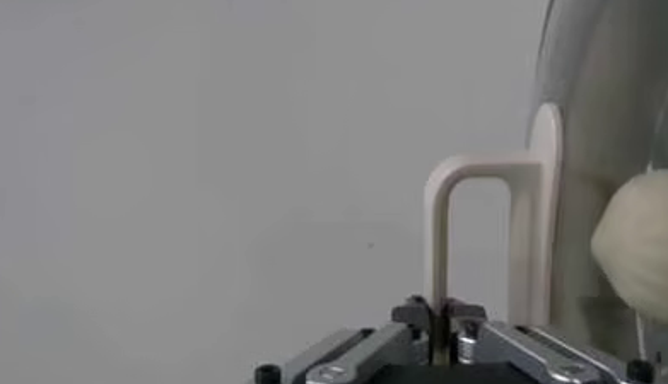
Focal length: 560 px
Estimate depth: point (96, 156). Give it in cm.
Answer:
55.4
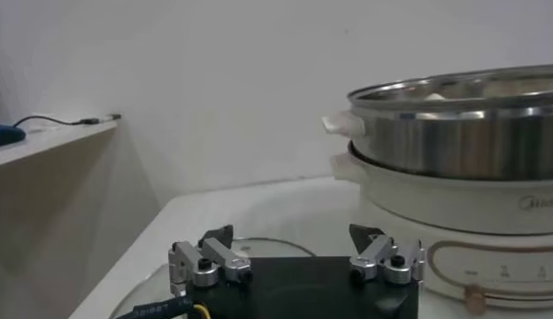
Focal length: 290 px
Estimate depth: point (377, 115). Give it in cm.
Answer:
31.0
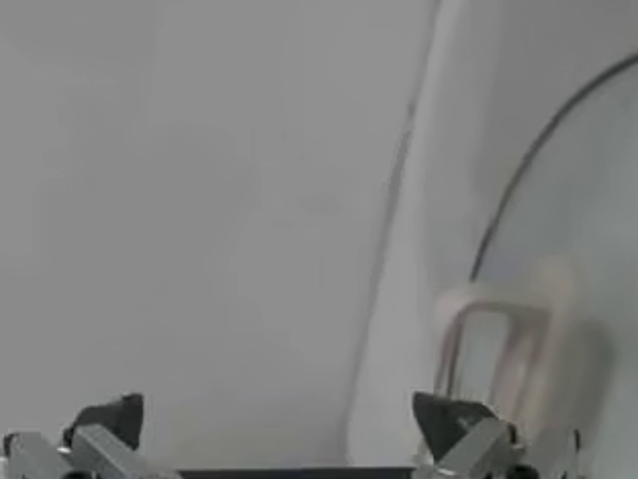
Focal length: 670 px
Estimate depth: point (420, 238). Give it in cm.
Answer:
55.5
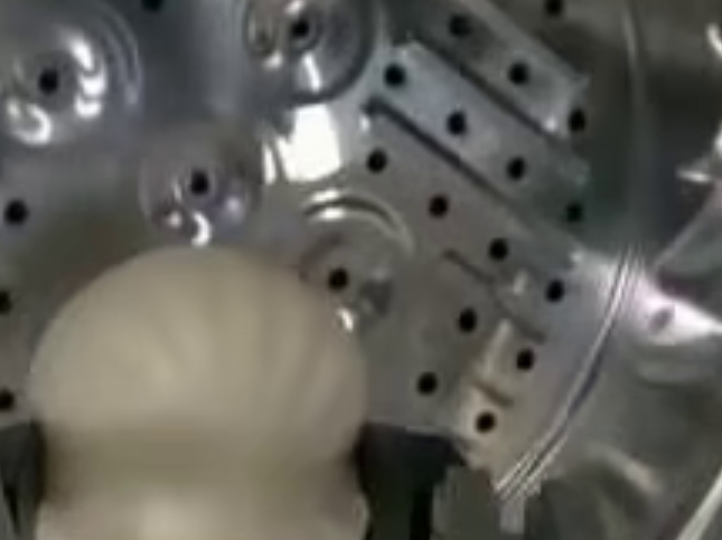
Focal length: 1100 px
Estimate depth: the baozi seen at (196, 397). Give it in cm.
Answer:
23.2
